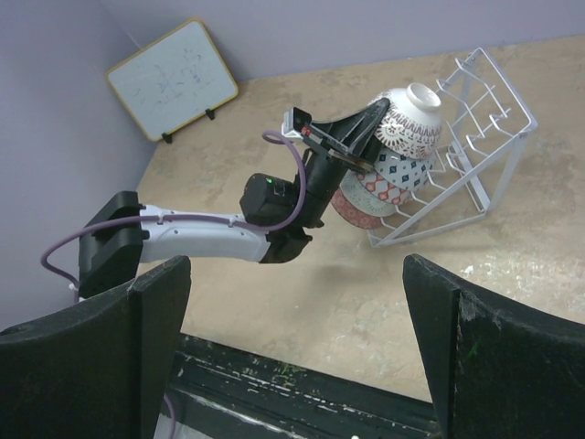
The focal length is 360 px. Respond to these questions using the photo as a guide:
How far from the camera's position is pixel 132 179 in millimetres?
1035

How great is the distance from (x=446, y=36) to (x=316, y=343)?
0.68m

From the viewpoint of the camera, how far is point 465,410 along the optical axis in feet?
0.31

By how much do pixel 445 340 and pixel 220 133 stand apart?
935 millimetres

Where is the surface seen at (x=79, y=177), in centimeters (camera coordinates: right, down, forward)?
(-55.4, -11.8, 89.9)

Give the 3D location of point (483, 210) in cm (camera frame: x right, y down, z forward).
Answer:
(30.4, -2.2, 58.5)

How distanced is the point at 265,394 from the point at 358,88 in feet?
2.23

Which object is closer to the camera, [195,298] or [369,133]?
[369,133]

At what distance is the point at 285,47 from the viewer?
89.7 centimetres

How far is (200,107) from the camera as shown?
3.270ft

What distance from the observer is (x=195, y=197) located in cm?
89.2

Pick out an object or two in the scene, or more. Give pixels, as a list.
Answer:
- white wire dish rack (484, 146)

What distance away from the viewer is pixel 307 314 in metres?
0.64

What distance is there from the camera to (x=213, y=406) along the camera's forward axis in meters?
0.62

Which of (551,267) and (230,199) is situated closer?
(551,267)

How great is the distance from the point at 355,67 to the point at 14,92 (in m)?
0.77

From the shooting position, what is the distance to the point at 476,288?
0.342 ft
